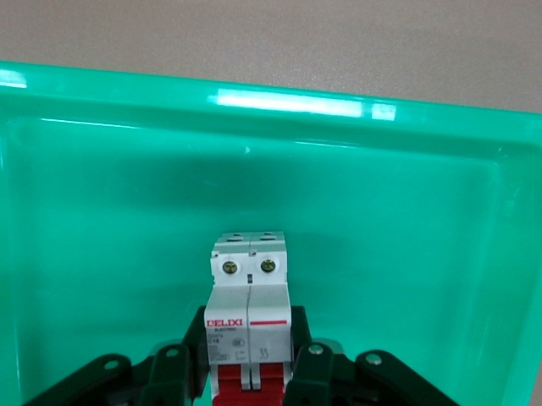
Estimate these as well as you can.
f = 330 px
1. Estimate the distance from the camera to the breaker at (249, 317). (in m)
Approx. 0.138 meters
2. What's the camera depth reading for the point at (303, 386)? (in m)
Approx. 0.090 meters
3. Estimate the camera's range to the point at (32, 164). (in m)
Approx. 0.183 meters
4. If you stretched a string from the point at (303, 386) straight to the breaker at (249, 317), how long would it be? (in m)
Approx. 0.052 meters
